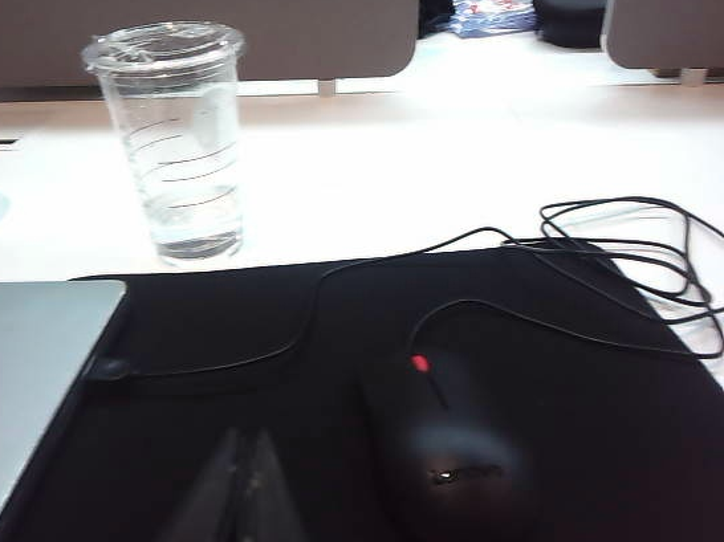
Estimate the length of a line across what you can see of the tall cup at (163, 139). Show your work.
True size ≈ 15.6 cm
Endpoints: (163, 23), (163, 259)
Size in the image = 259 - 23 = 236 px
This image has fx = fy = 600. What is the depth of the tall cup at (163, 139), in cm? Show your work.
Depth = focal length * true size / size in the image = 600 * 15.6 / 236 = 39.7 cm
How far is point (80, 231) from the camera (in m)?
0.467
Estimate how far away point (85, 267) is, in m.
0.423
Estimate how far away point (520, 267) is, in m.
0.383
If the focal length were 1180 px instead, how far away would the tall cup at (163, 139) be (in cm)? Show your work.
Depth = focal length * true size / size in the image = 1180 * 15.6 / 236 = 78.0 cm
